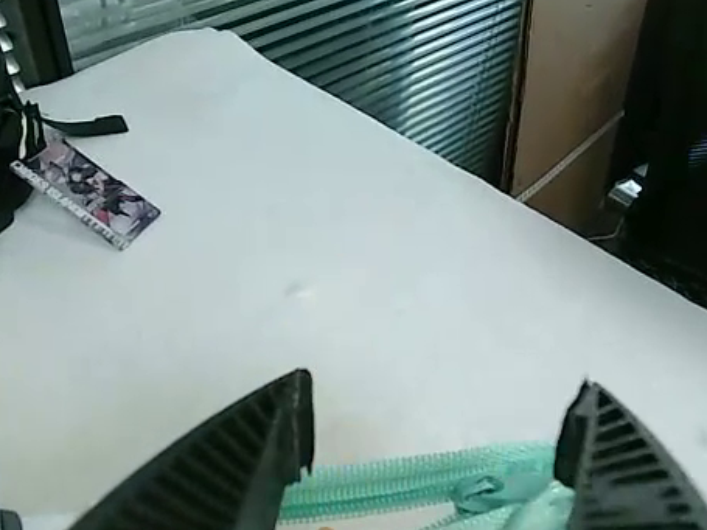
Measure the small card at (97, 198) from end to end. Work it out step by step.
True span ≈ 9.3 cm
Edges: (36, 154), (142, 231)
Span in pixels = √((142 − 36)² + (231 − 154)²) = 131 px
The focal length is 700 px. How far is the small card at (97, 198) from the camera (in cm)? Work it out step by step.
Distance = focal length × true span ÷ span in pixels = 700 × 9.3 ÷ 131 = 49.7 cm
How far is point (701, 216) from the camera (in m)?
0.637
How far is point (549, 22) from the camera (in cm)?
115.8
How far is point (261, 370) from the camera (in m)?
0.443
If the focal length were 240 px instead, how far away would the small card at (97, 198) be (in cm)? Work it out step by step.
Distance = focal length × true span ÷ span in pixels = 240 × 9.3 ÷ 131 = 17.0 cm
